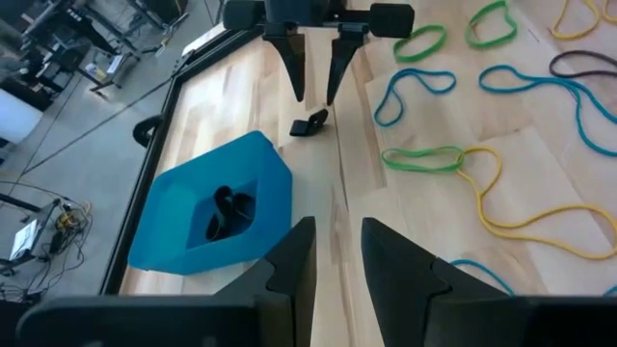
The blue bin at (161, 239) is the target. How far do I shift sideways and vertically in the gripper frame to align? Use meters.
left 0.198 meters, down 0.151 meters
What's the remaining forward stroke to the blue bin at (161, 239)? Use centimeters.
~24.0 centimeters
